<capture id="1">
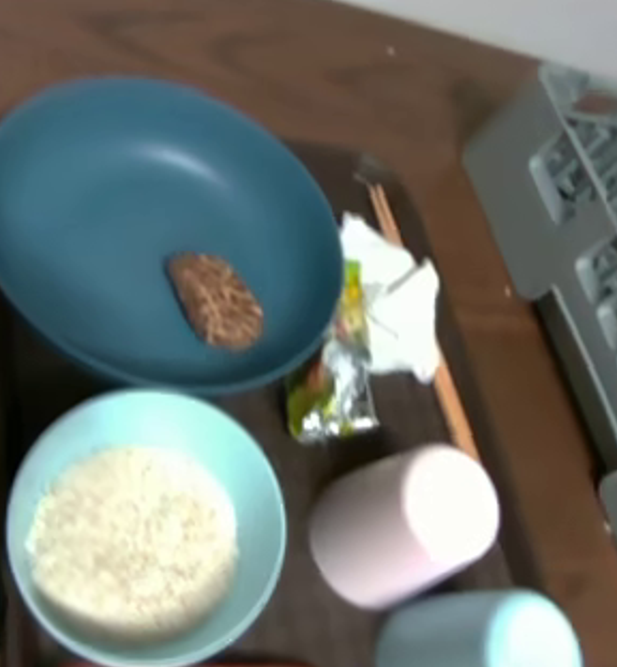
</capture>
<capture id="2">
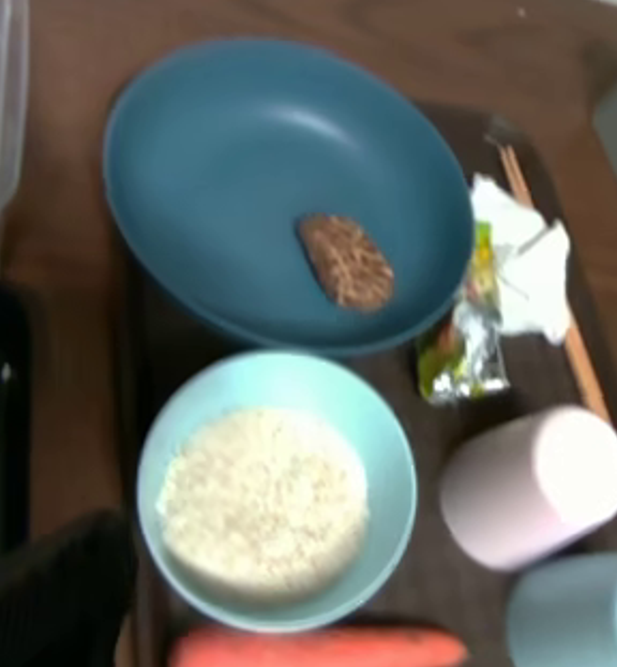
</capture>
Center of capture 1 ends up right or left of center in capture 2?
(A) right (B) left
(A) right
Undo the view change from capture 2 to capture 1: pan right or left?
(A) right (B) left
(B) left
